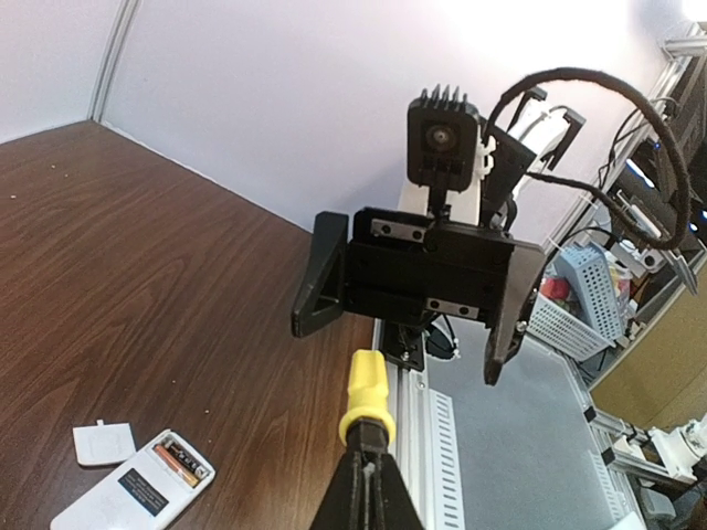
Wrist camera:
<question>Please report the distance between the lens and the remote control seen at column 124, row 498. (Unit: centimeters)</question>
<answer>18.6</answer>
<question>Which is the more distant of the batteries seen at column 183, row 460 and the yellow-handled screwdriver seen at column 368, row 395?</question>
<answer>batteries</answer>
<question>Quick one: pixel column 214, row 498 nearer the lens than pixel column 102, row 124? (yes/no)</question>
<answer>Yes.</answer>
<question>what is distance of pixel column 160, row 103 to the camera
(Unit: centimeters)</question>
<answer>63.4</answer>
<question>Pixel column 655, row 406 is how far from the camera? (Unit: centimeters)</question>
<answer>186.8</answer>
